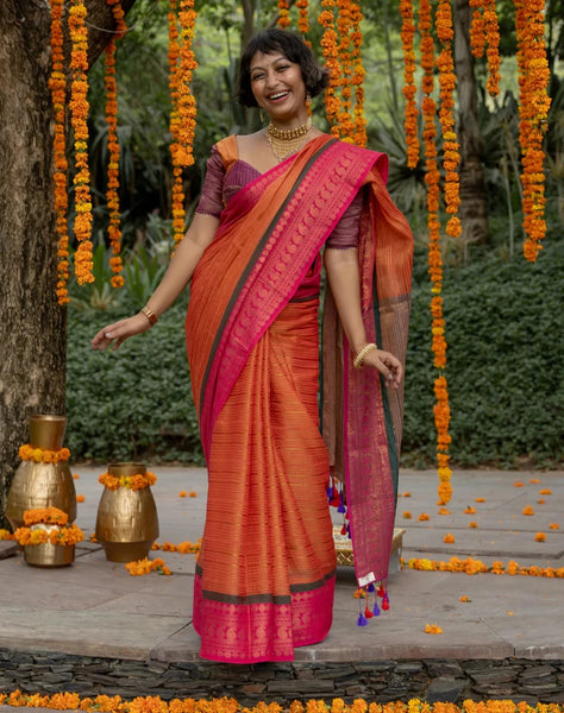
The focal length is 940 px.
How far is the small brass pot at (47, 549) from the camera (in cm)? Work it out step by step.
Endpoints: (24, 546), (75, 546)
Physical size ≈ 22.9 cm
Apparent size = 75 − 24 = 51 px
Distance from the camera = focal length × physical size / apparent size = 940 × 22.9 / 51 = 422.1 cm
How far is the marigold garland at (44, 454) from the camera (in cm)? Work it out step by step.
Endpoints: (18, 452), (70, 457)
Physical size ≈ 23.8 cm
Apparent size = √((70 − 18)² + (457 − 452)²) = 52 px
Distance from the camera = focal length × physical size / apparent size = 940 × 23.8 / 52 = 430.2 cm
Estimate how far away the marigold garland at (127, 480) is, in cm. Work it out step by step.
Endpoints: (98, 481), (156, 480)
Physical size ≈ 26.4 cm
Apparent size = √((156 − 98)² + (481 − 480)²) = 58 px
Distance from the camera = focal length × physical size / apparent size = 940 × 26.4 / 58 = 427.9 cm
